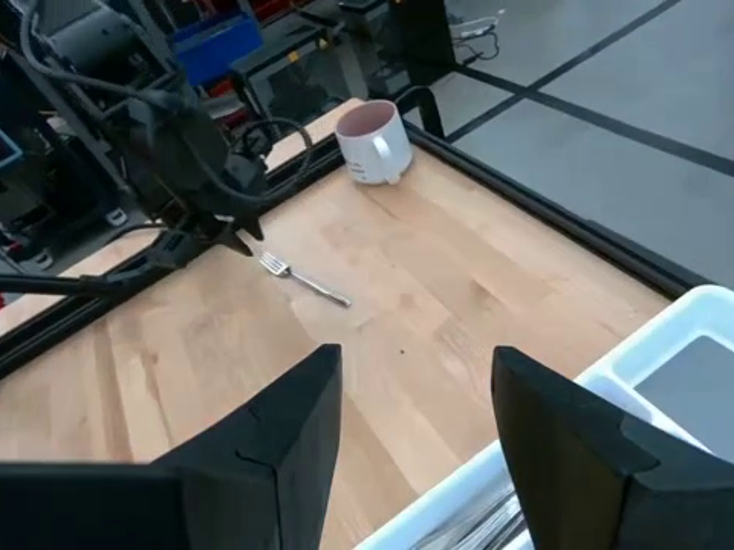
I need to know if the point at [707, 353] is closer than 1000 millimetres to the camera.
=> yep
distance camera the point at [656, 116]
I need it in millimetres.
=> 1952 millimetres
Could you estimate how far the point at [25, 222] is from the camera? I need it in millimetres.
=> 2579 millimetres
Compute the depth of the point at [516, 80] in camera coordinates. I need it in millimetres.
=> 2487 millimetres
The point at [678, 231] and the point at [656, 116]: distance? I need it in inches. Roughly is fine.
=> 26 inches
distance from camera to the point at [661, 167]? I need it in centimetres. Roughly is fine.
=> 176 centimetres
